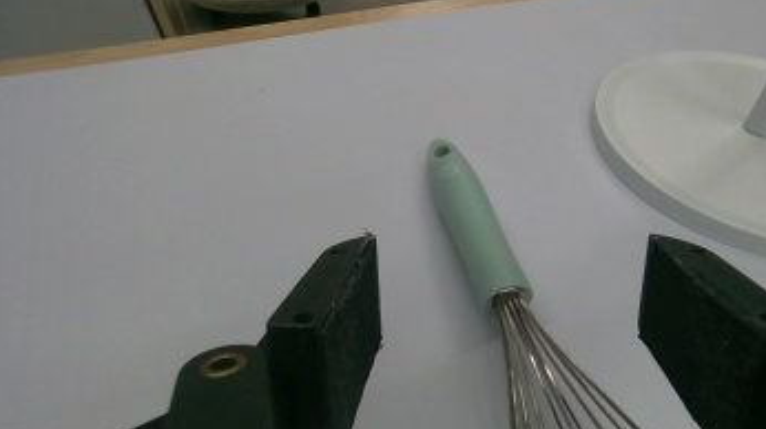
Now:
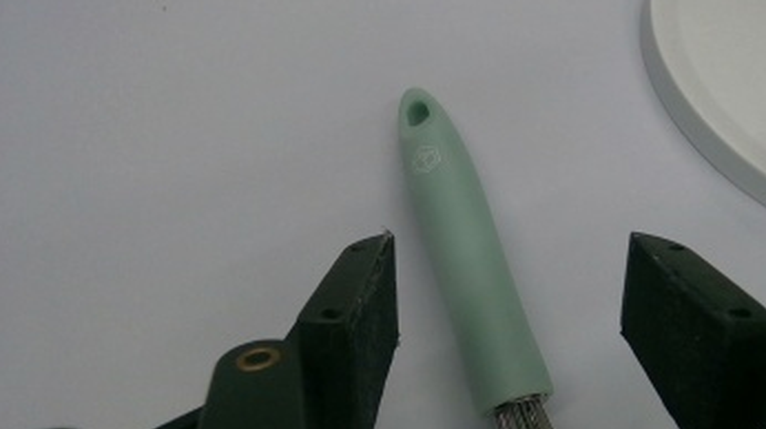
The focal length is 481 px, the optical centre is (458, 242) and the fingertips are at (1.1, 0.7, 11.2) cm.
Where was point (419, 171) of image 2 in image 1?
[443, 177]
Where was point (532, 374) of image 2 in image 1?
[516, 275]
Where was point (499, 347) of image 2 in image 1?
[494, 260]
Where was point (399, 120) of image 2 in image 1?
[427, 157]
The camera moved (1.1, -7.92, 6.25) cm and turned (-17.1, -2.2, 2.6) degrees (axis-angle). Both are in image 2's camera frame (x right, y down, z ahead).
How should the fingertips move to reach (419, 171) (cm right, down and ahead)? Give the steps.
Match in image 1: (443, 177)
Lens distortion: small
Corrected for the turn = (443, 177) rotated by (17.1, 2.2, -2.6) degrees = (454, 20)
Disparity in y = 20 − 171 = -151 px
Pixels from centre = 20 − 242 = -222 px
Depth = (focal length × move down − pixels from centre × move ahead) ÷ disparity = (481 × (-7.92) − (-222) × 6.25) ÷ (-151) = (-3809.52 − (-1387.5)) ÷ (-151) = -2422.02 ÷ (-151) = 16.0 cm
Right of the camera = (x − centre x) × depth ÷ focal length = (419 − 458) × 16.0 ÷ 481 = -1.3 cm
Down from the camera = (y − centre y) × depth ÷ focal length = (171 − 242) × 16.0 ÷ 481 = -2.4 cm
From the fingertips = (right, down, depth) − fingertips = (-1.3, -2.4, 16.0) − (1.1, 0.7, 11.2) = (-2.4, -3.1, 4.8) cm
If I closed now, would that point be between the fingertips? no
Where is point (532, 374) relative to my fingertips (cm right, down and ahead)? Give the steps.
Match in image 1: (516, 275)
Lens distortion: small
Corrected for the turn = (516, 275) rotated by (17.1, 2.2, -2.6) degrees = (535, 126)
Disparity in y = 126 − 374 = -248 px
Pixels from centre = 126 − 242 = -116 px
Depth = (focal length × move down − pixels from centre × move ahead) ÷ disparity = (481 × (-7.92) − (-116) × 6.25) ÷ (-248) = (-3809.52 − (-725)) ÷ (-248) = -3084.52 ÷ (-248) = 12.4 cm
Right of the camera = (x − centre x) × depth ÷ focal length = (532 − 458) × 12.4 ÷ 481 = 1.9 cm
Down from the camera = (y − centre y) × depth ÷ focal length = (374 − 242) × 12.4 ÷ 481 = 3.4 cm
From the fingertips = (right, down, depth) − fingertips = (1.9, 3.4, 12.4) − (1.1, 0.7, 11.2) = (0.8, 2.7, 1.2) cm
If I closed now, would that point be between the fingertips? no
